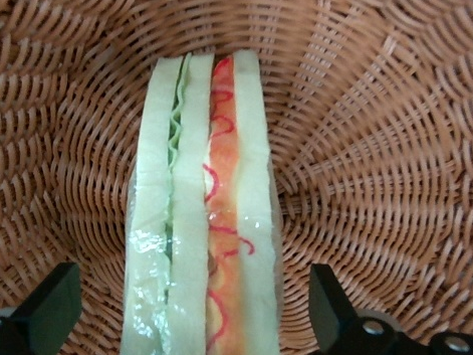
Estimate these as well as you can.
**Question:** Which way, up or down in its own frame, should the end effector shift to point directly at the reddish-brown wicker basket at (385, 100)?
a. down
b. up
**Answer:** b

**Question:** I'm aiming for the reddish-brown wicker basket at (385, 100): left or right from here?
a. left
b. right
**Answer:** b

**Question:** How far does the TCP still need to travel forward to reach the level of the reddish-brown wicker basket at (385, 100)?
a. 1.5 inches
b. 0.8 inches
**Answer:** a

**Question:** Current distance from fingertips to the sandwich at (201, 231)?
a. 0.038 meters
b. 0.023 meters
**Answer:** a

